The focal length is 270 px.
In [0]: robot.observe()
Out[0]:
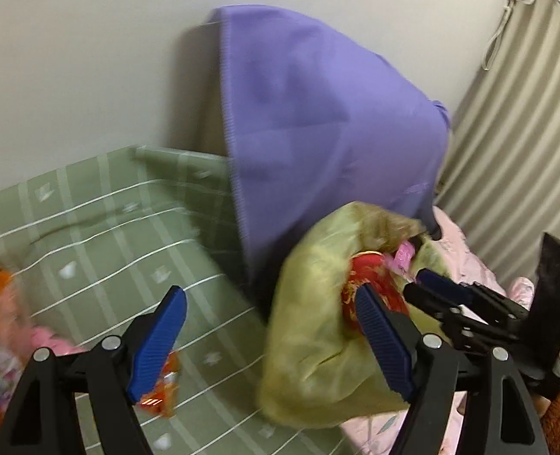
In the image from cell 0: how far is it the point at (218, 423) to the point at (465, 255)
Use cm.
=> about 150.5 cm
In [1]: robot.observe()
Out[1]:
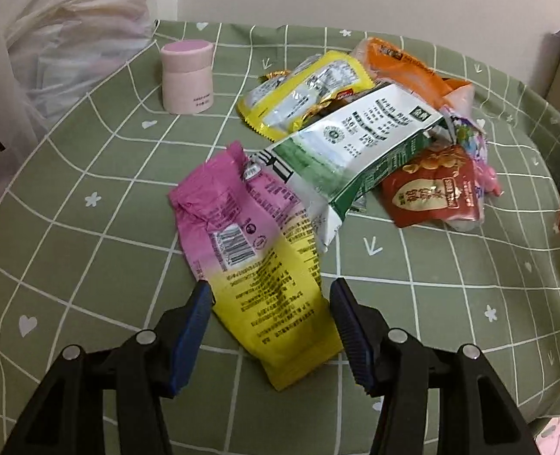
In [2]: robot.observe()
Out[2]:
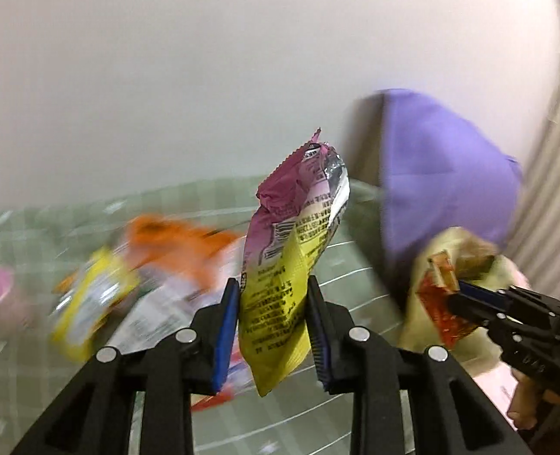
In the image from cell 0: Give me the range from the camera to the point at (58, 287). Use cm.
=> about 19.7 cm
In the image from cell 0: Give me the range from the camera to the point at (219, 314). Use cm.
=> about 25.7 cm
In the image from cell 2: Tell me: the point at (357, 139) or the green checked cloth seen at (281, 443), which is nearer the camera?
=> the green checked cloth seen at (281, 443)
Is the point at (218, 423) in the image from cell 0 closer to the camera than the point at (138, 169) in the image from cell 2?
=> yes
